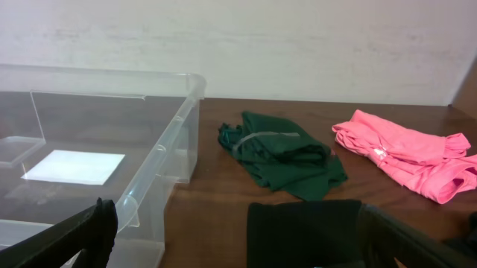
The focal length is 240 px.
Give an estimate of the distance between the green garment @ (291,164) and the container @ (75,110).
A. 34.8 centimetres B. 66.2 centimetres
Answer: A.
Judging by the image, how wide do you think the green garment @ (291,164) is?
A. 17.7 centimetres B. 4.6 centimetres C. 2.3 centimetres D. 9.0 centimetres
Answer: A.
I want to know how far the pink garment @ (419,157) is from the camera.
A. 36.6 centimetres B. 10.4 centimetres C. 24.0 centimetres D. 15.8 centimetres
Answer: A.
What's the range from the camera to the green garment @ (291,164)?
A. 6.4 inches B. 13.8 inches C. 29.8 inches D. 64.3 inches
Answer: B.
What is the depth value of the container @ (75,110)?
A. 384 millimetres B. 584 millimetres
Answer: A.
